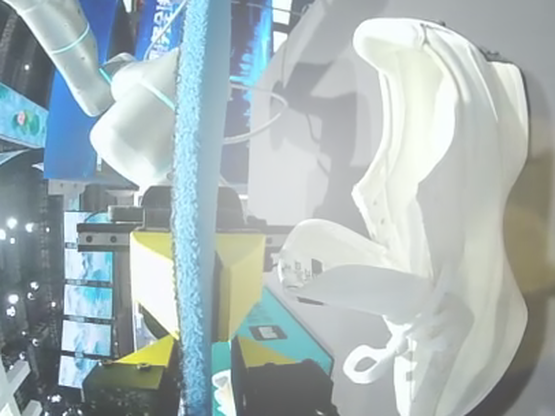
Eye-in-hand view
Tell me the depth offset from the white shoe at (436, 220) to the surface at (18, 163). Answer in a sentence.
Along the optical axis, the surface at (18, 163) is offset behind the white shoe at (436, 220) by 3.759 m.
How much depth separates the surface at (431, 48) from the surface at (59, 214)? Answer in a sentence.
The surface at (59, 214) is more remote from the camera than the surface at (431, 48) by 5.038 m.
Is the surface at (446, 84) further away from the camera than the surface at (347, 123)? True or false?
false
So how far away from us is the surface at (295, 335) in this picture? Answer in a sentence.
The picture puts the surface at (295, 335) at a depth of 0.451 m.
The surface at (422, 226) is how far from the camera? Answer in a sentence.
The distance between the lens and the surface at (422, 226) is 0.121 m.
